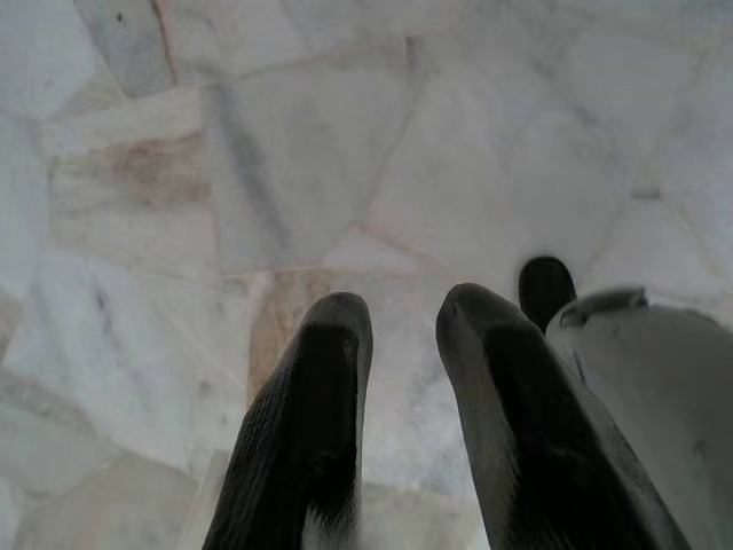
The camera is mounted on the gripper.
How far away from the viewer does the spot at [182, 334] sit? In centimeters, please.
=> The spot at [182, 334] is at a depth of 80.6 centimetres.
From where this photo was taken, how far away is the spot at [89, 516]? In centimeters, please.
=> The spot at [89, 516] sits 88.6 centimetres from the camera.
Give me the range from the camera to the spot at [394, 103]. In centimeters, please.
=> The spot at [394, 103] lies at roughly 68.8 centimetres from the camera.
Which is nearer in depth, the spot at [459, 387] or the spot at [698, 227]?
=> Comparing how far the spot at [459, 387] and the spot at [698, 227] are from the camera, the nearer is the spot at [459, 387].
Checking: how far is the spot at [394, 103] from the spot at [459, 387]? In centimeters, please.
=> The real-world distance between the spot at [394, 103] and the spot at [459, 387] is approximately 66.1 centimetres.
